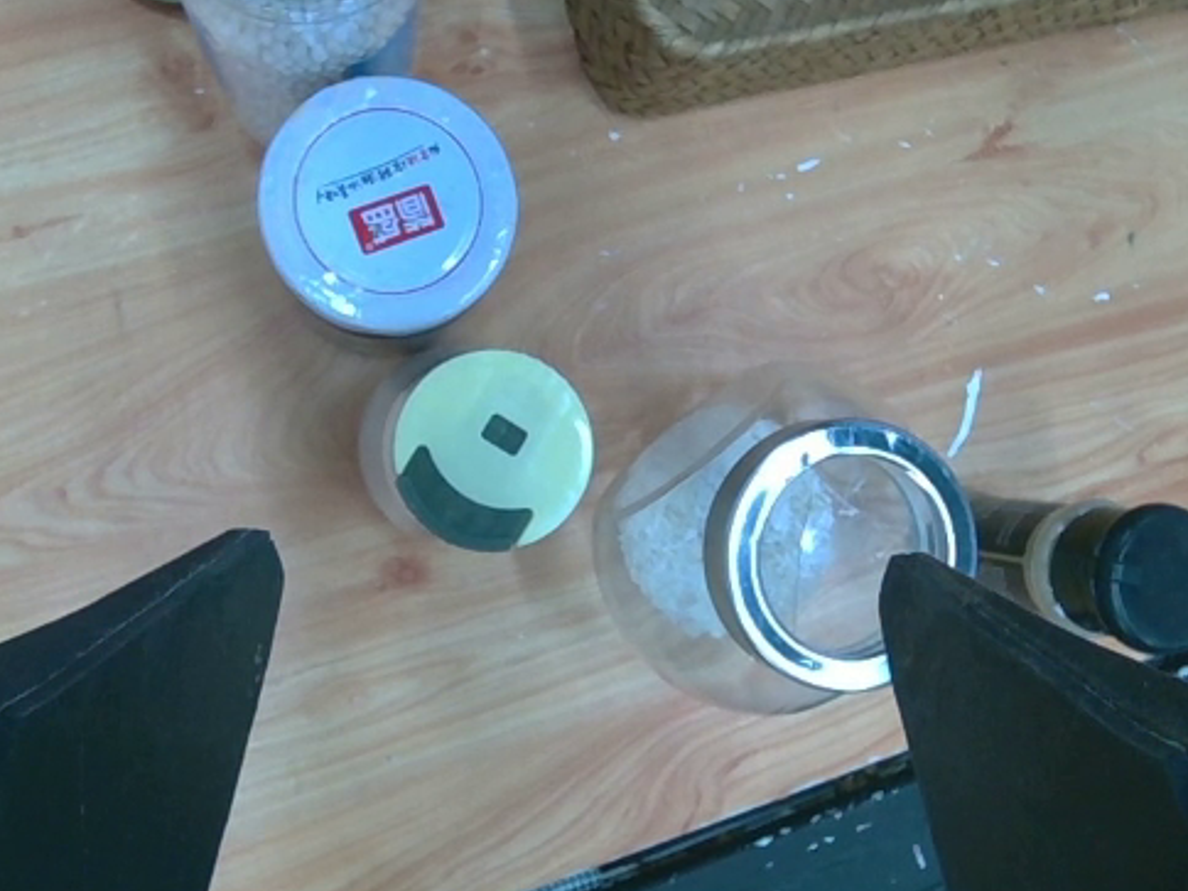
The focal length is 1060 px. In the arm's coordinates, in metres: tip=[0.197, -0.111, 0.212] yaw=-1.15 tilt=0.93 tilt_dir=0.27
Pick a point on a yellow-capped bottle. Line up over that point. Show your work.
Yellow-capped bottle: at (482, 450)
Spot straight below the gripper: (495, 521)
Error right in the picture: about -0.003 m
Error up in the picture: about 0.016 m
Picture right, in the arm's axes = (cos(yaw), sin(yaw)) = (cos(-1.15), sin(-1.15)) = (0.408, -0.913)
Picture up, in the arm's axes = (-sin(yaw), cos(yaw)) = (0.913, 0.408)
Move = error right * picture right + error up * picture up = -0.003 * (0.408, -0.913) + 0.016 * (0.913, 0.408) = (0.013, 0.009) m
New position = tip + move = (0.197, -0.111) + (0.013, 0.009) = (0.210, -0.102) m
Length of the move = sqrt(0.013^2 + 0.009^2) = 0.016 m
Lined up to begin with (within 0.02 m)? 0.016 < 0.02, so yes
